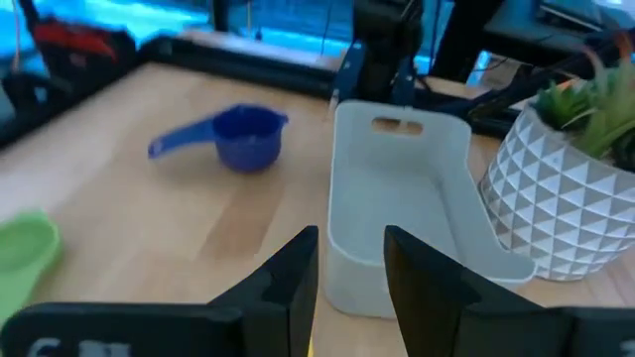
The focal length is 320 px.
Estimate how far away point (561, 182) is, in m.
0.242
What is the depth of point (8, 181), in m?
0.301
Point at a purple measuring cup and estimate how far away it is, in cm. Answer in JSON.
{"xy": [243, 129], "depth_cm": 37.0}
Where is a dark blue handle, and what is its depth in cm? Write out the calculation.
Location: (196, 133)
Endpoints: (148, 148), (213, 129)
Apparent span = √((213 - 148)² + (148 - 129)²) = 68 px
Actual span ≈ 6.7 cm
Distance = focal length × actual span / apparent span = 320 × 6.7 / 68 = 31.5 cm
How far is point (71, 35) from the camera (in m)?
1.767
